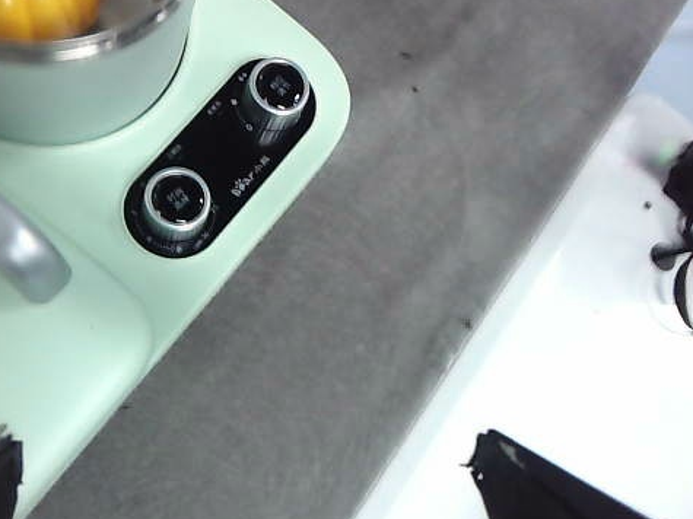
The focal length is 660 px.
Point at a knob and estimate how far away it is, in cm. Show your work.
Position in the image: (175, 200)
Edges: (176, 168), (176, 242)
Apparent span = 242 - 168 = 74 px
True span: about 3.7 cm
Depth = focal length * true span / apparent span = 660 * 3.7 / 74 = 33.0 cm
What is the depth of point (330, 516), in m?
0.380
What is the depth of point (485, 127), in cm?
45.4
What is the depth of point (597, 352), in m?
0.432
